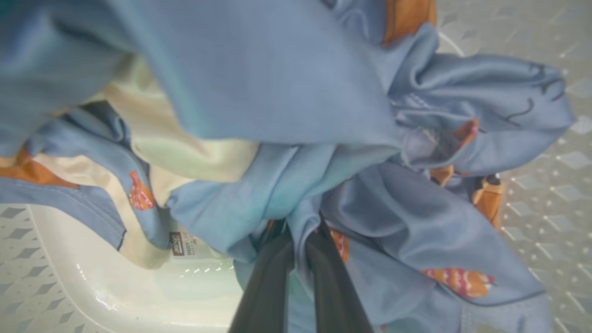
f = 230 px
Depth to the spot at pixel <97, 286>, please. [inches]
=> about 5.1 in
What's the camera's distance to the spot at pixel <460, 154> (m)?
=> about 0.068 m
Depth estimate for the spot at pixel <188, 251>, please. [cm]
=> about 12.3 cm
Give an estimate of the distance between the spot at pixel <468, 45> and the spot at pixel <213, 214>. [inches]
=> about 4.9 in
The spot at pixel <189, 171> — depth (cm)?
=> about 7.0 cm
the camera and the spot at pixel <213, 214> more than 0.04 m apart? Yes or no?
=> yes
